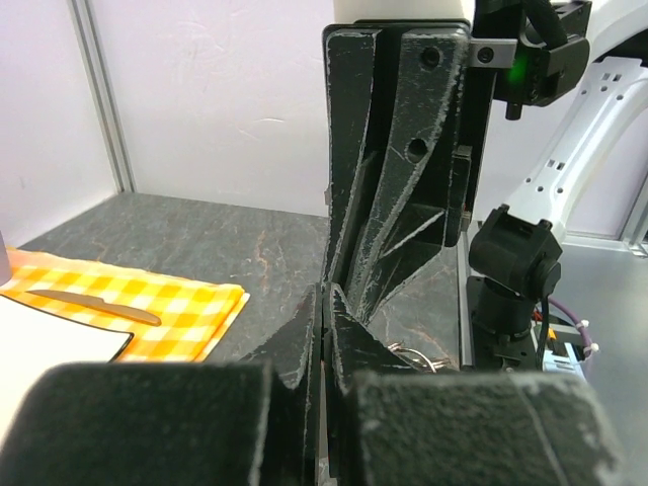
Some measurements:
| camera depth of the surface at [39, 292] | 53.7 cm |
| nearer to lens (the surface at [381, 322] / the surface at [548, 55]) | the surface at [548, 55] |
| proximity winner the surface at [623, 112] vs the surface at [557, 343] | the surface at [623, 112] |
